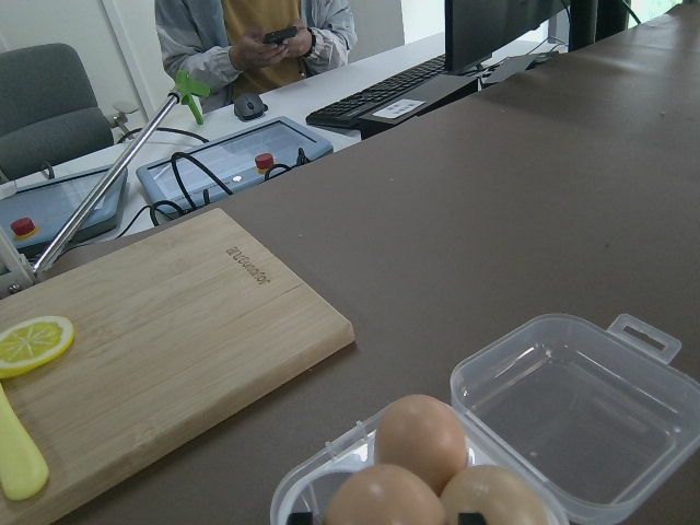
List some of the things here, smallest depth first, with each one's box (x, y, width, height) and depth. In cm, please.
- brown egg: [323, 465, 122, 60]; 16.7 cm
- brown egg: [441, 465, 107, 60]; 19.2 cm
- brown egg: [374, 395, 93, 99]; 22.2 cm
- clear plastic egg container: [270, 409, 299, 116]; 23.7 cm
- clear plastic egg container: [451, 314, 249, 211]; 27.5 cm
- lemon slice: [0, 316, 74, 62]; 35.9 cm
- wooden cutting board: [0, 210, 354, 315]; 36.5 cm
- black computer monitor: [444, 0, 126, 73]; 74.3 cm
- black keyboard: [305, 55, 140, 74]; 98.1 cm
- black computer mouse: [234, 93, 34, 27]; 114.1 cm

